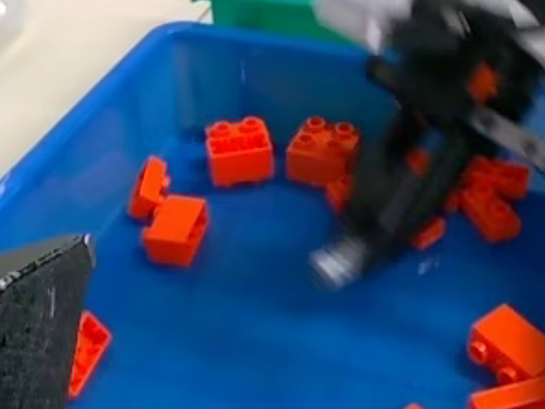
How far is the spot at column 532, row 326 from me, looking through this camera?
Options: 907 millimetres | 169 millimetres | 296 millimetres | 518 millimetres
296 millimetres
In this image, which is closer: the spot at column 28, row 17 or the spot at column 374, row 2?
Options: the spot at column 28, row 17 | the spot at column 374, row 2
the spot at column 374, row 2
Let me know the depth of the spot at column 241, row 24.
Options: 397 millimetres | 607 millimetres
397 millimetres
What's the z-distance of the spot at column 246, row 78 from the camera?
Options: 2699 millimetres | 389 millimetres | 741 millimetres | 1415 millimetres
389 millimetres
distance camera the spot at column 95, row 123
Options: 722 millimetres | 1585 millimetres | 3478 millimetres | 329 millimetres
329 millimetres
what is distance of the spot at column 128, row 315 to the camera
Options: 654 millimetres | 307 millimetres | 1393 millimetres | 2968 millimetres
307 millimetres
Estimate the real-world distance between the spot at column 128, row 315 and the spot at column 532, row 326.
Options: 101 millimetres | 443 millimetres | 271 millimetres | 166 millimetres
166 millimetres
